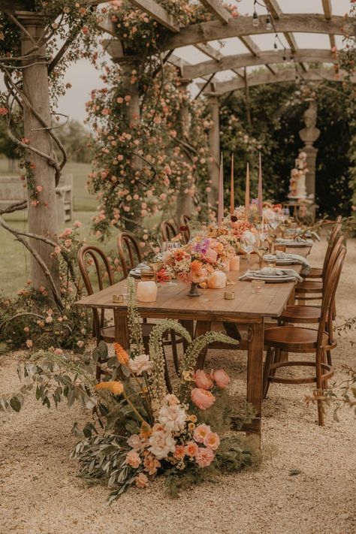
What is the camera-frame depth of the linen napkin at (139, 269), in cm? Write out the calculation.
Opposite edges: (130, 277), (146, 261)
Real size across the line of sight: about 12.3 cm
Size in the image = sqrt((146 - 130)^2 + (277 - 261)^2) = 23 px
Focal length: about 660 px
Depth = focal length * real size / size in the image = 660 * 12.3 / 23 = 353.0 cm
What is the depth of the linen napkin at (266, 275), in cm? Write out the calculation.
Opposite edges: (239, 278), (302, 277)
Real size across the line of sight: about 35.7 cm
Size in the image = sqrt((302 - 239)^2 + (278 - 277)^2) = 63 px
Depth = focal length * real size / size in the image = 660 * 35.7 / 63 = 374.0 cm
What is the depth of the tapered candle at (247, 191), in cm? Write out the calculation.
Opposite edges: (247, 162), (247, 219)
Real size across the line of sight: about 34.3 cm
Size in the image = 219 - 162 = 57 px
Depth = focal length * real size / size in the image = 660 * 34.3 / 57 = 397.2 cm
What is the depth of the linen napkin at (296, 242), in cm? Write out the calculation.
Opposite edges: (275, 241), (313, 243)
Real size across the line of sight: about 30.6 cm
Size in the image = sqrt((313 - 275)^2 + (243 - 241)^2) = 38 px
Depth = focal length * real size / size in the image = 660 * 30.6 / 38 = 531.5 cm
